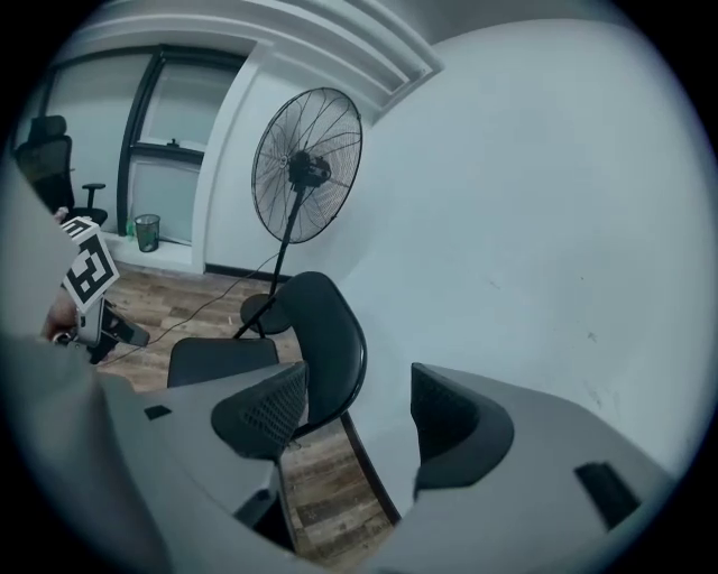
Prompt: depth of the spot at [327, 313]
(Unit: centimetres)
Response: Depth: 41.8 centimeters.

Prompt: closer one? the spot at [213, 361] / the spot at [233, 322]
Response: The closer one is the spot at [213, 361].

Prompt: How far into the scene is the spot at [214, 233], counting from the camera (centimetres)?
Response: The spot at [214, 233] sits about 109.3 centimeters away.

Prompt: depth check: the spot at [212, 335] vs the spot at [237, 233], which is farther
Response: The spot at [237, 233], I'd say.

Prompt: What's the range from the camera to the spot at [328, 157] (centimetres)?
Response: Its depth is about 72.6 centimeters.

